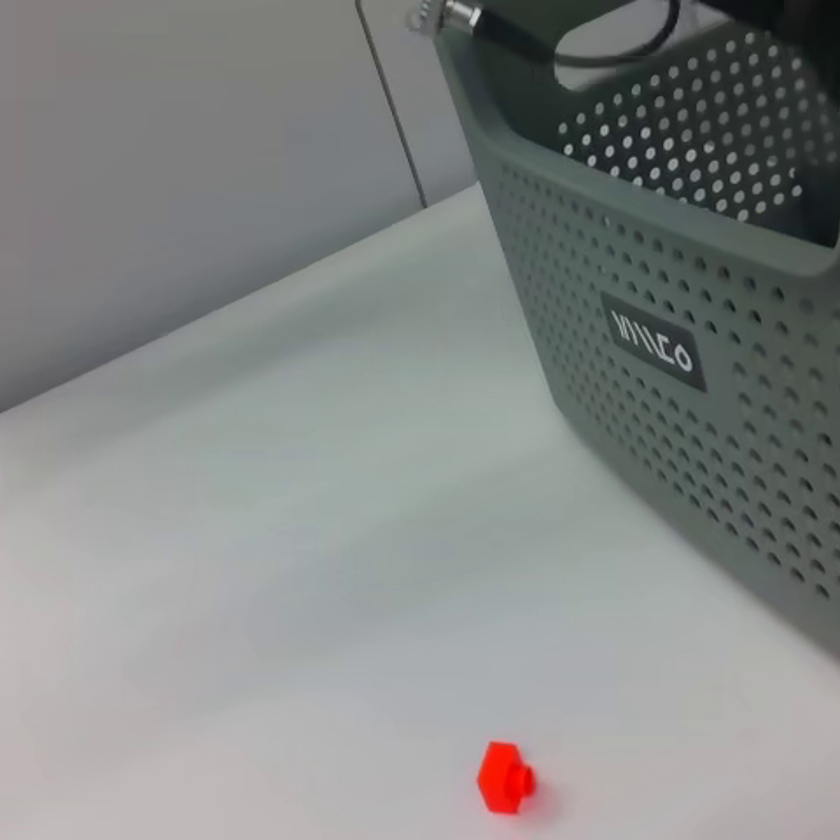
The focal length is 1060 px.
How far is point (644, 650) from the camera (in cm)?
36.9
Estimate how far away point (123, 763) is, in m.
0.41
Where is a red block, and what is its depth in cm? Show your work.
Position in the image: (506, 776)
Endpoints: (480, 770), (535, 789)
Apparent size = √((535 − 480)² + (789 − 770)²) = 58 px
Physical size ≈ 1.9 cm
Depth = focal length × physical size / apparent size = 1060 × 1.9 / 58 = 34.7 cm
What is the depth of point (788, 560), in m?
0.33
